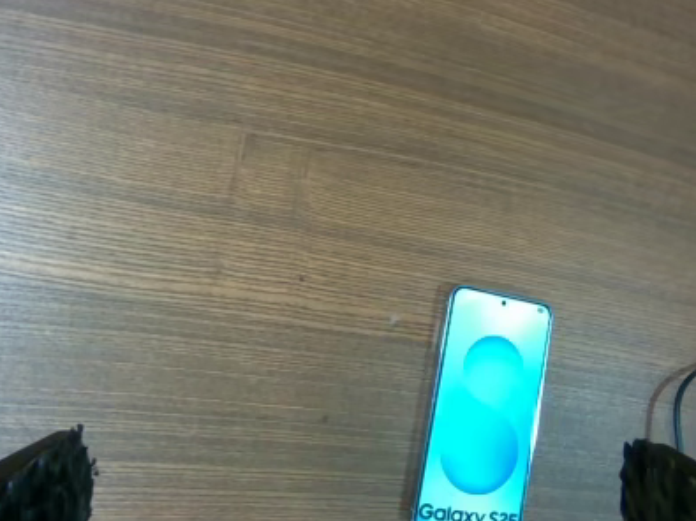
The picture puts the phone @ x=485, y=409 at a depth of thirteen inches.
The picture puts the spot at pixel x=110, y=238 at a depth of twelve inches.
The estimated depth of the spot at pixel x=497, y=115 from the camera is fifteen inches.
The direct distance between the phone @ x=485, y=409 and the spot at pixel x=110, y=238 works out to nine inches.
